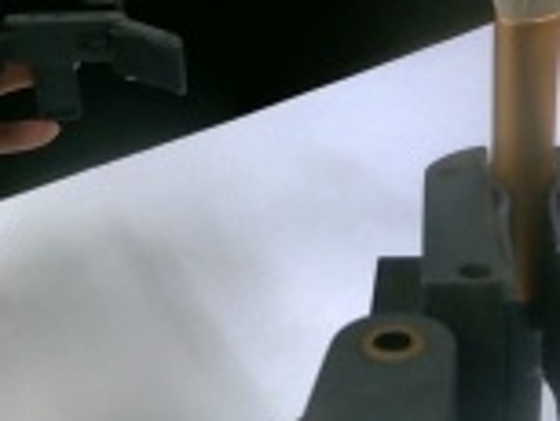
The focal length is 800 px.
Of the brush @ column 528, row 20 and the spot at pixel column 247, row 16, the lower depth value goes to the brush @ column 528, row 20.
